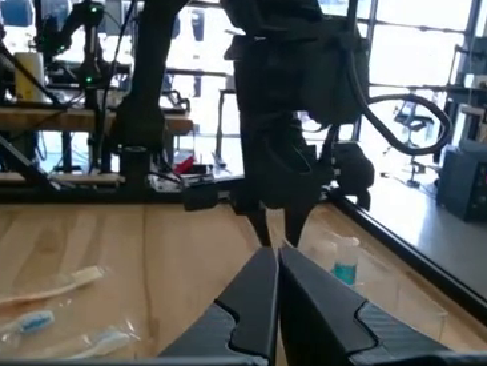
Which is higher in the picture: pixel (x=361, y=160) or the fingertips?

In the picture, pixel (x=361, y=160) appears higher than the fingertips.

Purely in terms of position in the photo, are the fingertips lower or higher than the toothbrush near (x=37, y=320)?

In the photo, the fingertips appear higher than the toothbrush near (x=37, y=320).

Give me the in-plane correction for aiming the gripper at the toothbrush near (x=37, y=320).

It needs 0.202 meters left and 0.192 meters down.

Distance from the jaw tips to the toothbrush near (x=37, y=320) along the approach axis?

Around 0.234 meters forward.

